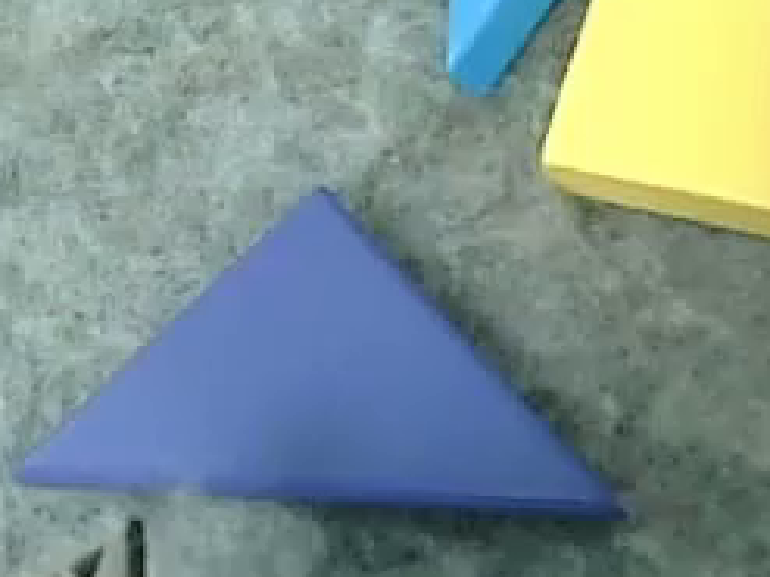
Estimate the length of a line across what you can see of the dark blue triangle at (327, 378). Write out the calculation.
Real span ≈ 3.3 cm
Edge pixels: (320, 502), (338, 200)
Span in pixels = sqrt((338 - 320)^2 + (502 - 200)^2) = 303 px
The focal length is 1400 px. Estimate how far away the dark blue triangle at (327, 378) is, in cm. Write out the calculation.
Depth = focal length * real span / span in pixels = 1400 * 3.3 / 303 = 15.2 cm
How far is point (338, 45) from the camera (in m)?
0.170
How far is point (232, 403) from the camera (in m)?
0.151
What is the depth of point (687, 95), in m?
0.149
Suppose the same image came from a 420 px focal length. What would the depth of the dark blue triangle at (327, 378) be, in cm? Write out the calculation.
Depth = focal length * real span / span in pixels = 420 * 3.3 / 303 = 4.6 cm
